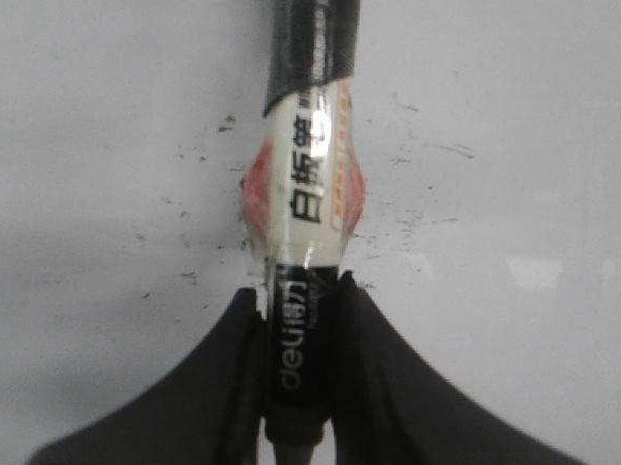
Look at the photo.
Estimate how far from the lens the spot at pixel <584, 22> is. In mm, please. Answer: 146 mm
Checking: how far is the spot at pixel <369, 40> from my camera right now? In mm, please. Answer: 150 mm
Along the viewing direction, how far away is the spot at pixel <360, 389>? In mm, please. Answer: 86 mm
